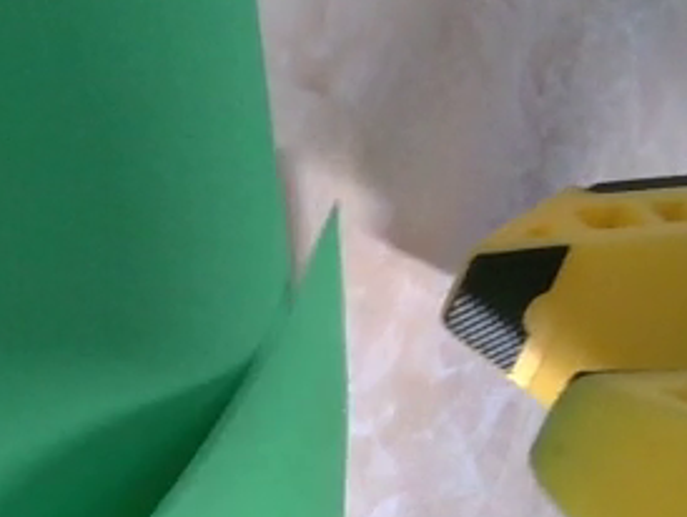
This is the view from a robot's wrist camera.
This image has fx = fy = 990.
The distance from the camera to the spot at pixel (547, 340) is 7 inches.
The spot at pixel (440, 219) is at a depth of 8 inches.
From the spot at pixel (477, 176) to the spot at pixel (547, 340) it is 2 inches.
In this image, the depth of the spot at pixel (287, 53) is roughly 5 inches.
The spot at pixel (505, 1) lies at roughly 8 inches from the camera.
